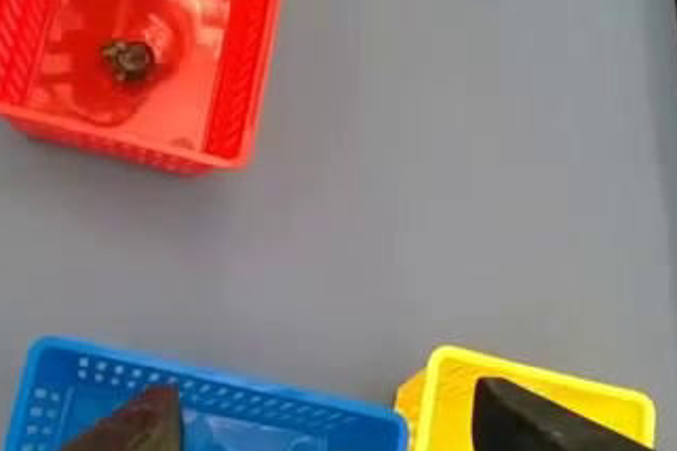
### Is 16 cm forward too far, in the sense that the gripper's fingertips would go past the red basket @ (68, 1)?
no

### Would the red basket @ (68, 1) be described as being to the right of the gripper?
no

